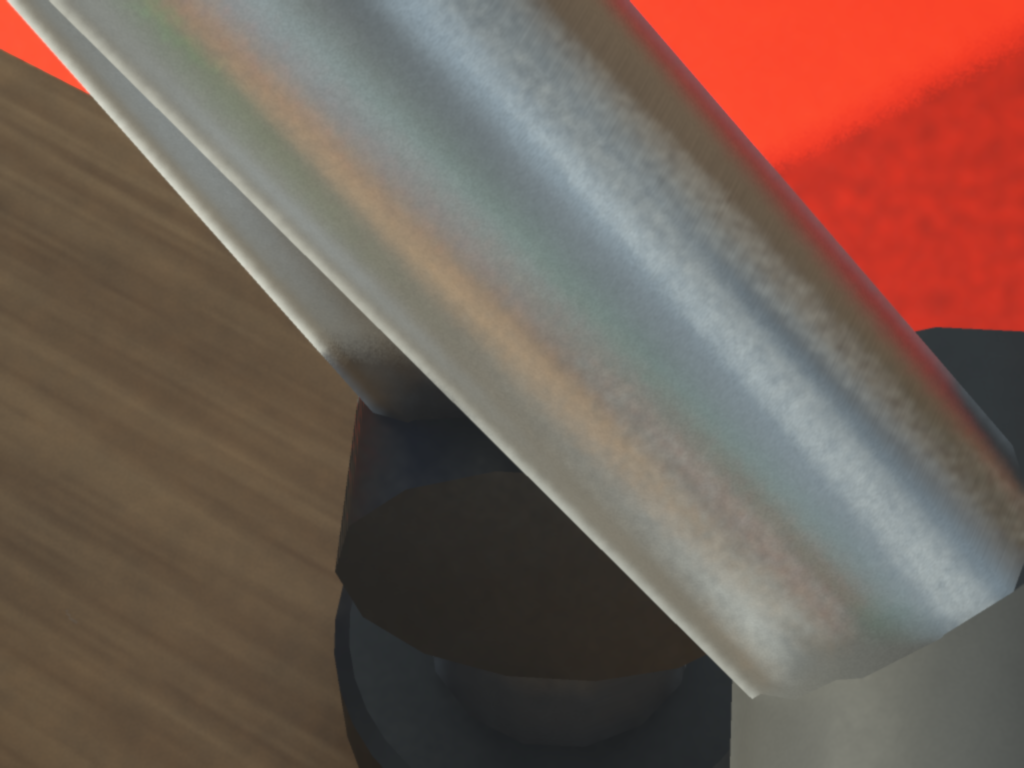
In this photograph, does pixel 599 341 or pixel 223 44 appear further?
pixel 599 341

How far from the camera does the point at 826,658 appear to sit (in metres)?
0.404

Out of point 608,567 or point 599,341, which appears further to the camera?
point 608,567

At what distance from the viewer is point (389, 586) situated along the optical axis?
1.584ft

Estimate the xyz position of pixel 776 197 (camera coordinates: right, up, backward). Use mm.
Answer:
(43, 30, -386)

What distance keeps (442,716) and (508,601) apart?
101mm

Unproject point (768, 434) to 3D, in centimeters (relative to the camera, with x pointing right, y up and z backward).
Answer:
(4.1, -0.8, -38.1)

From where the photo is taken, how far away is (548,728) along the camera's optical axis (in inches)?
22.23

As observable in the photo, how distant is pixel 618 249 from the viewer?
36.3 cm

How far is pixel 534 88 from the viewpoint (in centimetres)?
35.2

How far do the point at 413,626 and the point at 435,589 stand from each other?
0.057 feet

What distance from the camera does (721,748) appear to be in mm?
571

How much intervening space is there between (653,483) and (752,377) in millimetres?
24

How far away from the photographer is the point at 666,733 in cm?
57.4

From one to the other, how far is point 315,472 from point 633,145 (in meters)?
0.308

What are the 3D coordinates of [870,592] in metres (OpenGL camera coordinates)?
(0.059, -0.034, -0.397)

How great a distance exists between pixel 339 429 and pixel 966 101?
3.607 ft

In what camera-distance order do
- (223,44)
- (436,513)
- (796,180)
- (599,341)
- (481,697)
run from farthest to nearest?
(796,180)
(481,697)
(436,513)
(599,341)
(223,44)

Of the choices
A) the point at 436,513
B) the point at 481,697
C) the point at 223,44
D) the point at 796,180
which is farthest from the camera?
the point at 796,180

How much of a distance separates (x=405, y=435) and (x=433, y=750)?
13.7 cm

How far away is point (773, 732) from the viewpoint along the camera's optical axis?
41.6 centimetres

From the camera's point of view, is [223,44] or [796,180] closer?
[223,44]

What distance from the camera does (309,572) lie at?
639 mm
